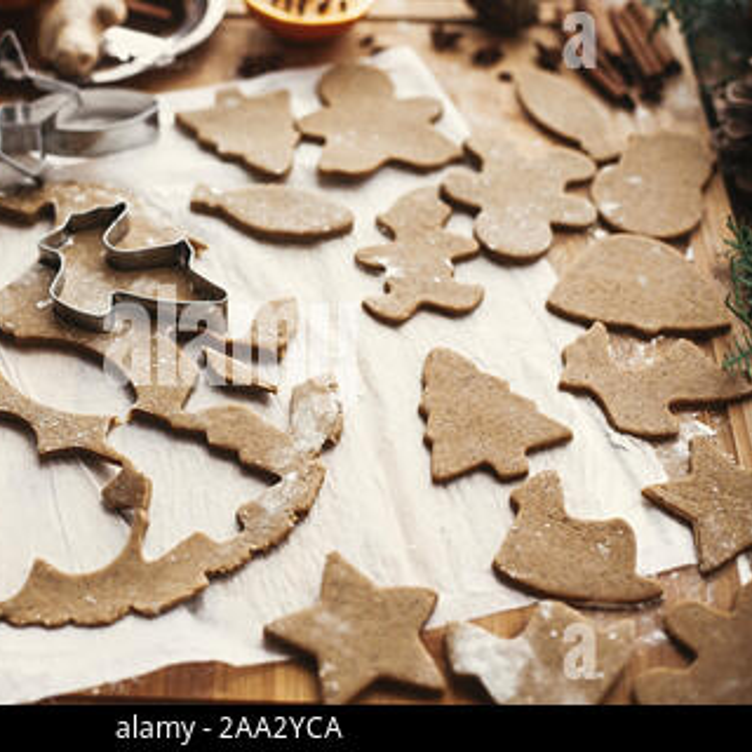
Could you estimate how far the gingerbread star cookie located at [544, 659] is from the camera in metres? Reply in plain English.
Measured from the camera, the gingerbread star cookie located at [544, 659] is 0.597 m away.
